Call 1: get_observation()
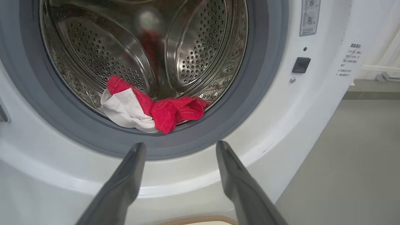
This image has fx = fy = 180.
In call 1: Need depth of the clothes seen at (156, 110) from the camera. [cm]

Depth: 31.5 centimetres.

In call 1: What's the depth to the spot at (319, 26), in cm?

Roughly 23.8 centimetres from the viewpoint.

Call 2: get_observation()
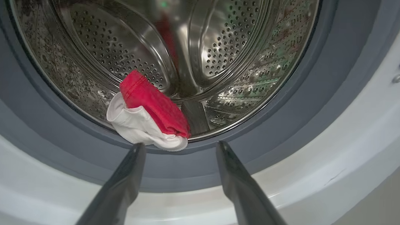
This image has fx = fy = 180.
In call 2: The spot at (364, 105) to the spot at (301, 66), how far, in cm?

Just about 7.3 centimetres.

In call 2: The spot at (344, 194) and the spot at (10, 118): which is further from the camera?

I think the spot at (344, 194).

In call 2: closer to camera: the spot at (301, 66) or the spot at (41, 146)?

The spot at (41, 146) is nearer the lens.

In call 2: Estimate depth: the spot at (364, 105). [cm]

Depth: 19.1 centimetres.

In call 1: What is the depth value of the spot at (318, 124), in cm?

It's roughly 30.6 centimetres from the lens.

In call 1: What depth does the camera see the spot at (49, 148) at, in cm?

It's roughly 23.3 centimetres from the lens.

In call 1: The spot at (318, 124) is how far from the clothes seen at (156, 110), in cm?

Estimated: 27.2 centimetres.

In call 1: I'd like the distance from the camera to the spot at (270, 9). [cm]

I'd estimate 21.6 centimetres.

